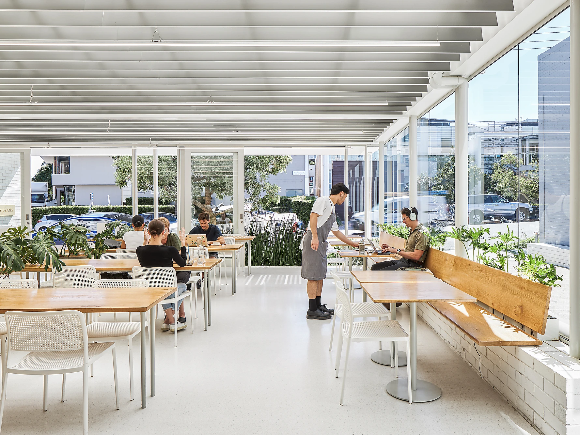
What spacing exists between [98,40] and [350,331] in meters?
3.44

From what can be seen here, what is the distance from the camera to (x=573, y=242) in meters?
2.78

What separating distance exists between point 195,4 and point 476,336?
3.44 meters

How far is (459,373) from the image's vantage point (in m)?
3.68

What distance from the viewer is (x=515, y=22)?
3662mm

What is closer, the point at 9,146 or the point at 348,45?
the point at 348,45

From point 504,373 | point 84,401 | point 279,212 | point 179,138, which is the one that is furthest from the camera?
point 279,212

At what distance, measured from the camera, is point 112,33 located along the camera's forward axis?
4390mm

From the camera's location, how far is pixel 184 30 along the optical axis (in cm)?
434

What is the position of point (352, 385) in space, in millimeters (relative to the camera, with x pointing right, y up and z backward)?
(495, -1318, -3449)

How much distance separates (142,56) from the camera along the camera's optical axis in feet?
15.8

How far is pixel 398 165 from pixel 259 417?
6.46m

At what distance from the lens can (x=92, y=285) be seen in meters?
4.16

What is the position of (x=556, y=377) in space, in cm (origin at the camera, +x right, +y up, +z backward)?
(154, -93, -252)

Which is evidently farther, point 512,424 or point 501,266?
point 501,266

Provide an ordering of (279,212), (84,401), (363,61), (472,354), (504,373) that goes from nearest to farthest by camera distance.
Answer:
(84,401)
(504,373)
(472,354)
(363,61)
(279,212)

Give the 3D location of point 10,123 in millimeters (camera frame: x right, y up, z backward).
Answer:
(-5275, 1780, -8411)

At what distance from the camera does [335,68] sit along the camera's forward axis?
5140 mm

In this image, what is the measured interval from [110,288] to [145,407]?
1026mm

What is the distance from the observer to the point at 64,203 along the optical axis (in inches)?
1057

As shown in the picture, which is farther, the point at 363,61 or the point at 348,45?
the point at 363,61

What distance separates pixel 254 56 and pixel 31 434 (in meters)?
3.90

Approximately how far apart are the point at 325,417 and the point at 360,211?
41.8 ft
